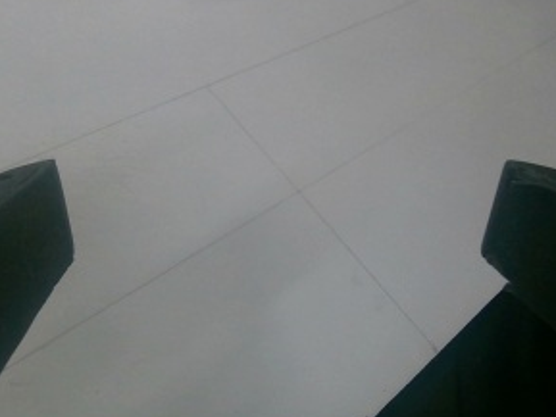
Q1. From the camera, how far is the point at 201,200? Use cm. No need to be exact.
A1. About 22 cm

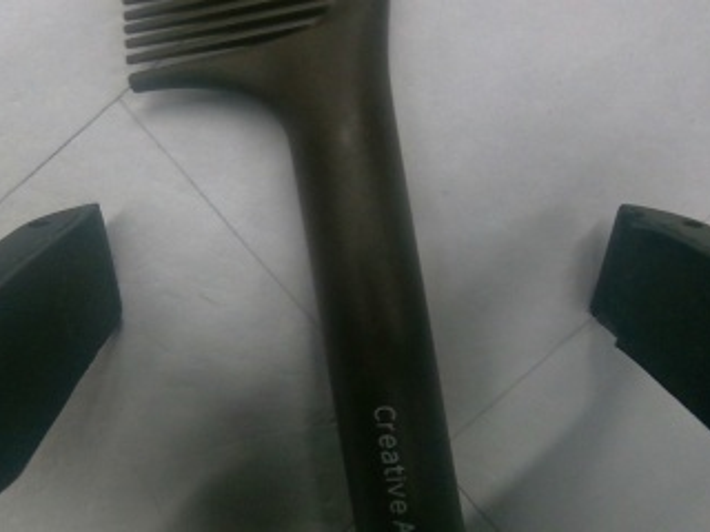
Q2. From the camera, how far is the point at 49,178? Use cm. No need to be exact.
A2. About 9 cm

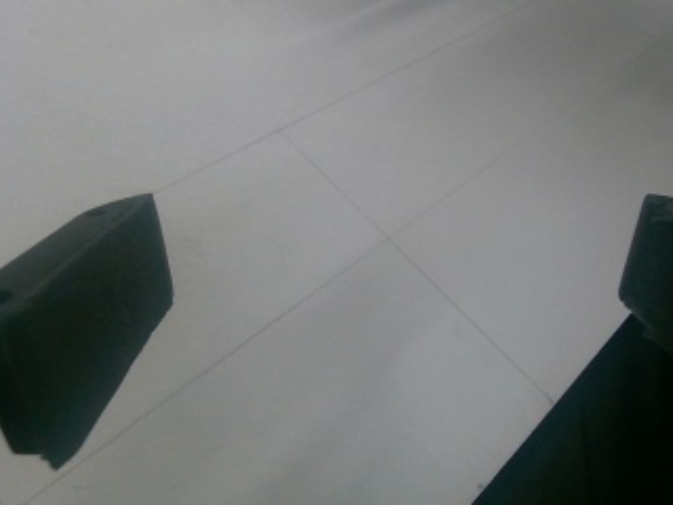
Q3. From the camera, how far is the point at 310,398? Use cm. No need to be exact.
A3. About 19 cm

